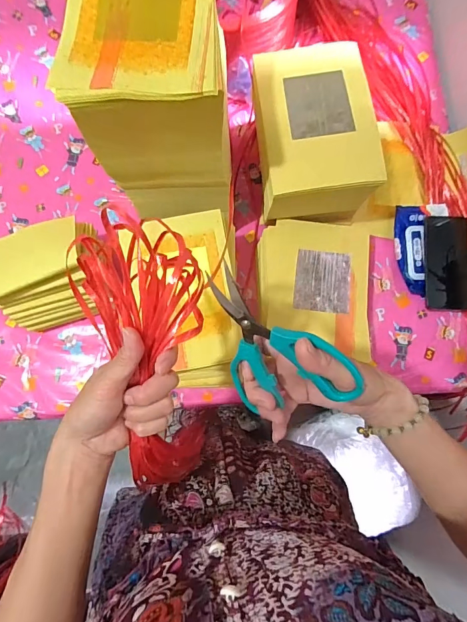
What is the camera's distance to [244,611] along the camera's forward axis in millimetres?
225

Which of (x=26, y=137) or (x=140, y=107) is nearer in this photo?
(x=140, y=107)

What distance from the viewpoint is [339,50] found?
1.820 feet

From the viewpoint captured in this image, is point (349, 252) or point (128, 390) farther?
point (349, 252)

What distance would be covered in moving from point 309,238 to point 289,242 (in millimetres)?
35

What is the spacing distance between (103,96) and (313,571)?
43.3 cm

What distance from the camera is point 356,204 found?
0.61m

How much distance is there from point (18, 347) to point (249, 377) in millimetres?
498

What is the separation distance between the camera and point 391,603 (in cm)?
20.5

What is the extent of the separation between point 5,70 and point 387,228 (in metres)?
0.81

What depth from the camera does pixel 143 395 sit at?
0.31m

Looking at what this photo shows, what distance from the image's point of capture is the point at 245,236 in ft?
2.29

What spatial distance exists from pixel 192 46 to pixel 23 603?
52.6 centimetres

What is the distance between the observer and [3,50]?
0.75 metres

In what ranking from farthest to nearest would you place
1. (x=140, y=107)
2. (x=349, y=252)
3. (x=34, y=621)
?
(x=349, y=252), (x=140, y=107), (x=34, y=621)

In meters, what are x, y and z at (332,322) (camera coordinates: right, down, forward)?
(0.160, 0.019, 0.603)

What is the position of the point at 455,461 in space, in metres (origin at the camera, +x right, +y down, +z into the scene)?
(0.199, 0.135, 0.334)

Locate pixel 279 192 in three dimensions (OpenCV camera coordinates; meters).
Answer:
(0.065, -0.170, 0.531)

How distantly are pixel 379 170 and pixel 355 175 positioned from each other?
3.3cm

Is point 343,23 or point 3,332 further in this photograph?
point 343,23

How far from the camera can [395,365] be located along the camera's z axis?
25.45 inches

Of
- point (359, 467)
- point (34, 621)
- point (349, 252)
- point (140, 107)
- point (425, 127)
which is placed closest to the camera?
point (34, 621)

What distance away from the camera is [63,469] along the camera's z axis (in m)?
0.32
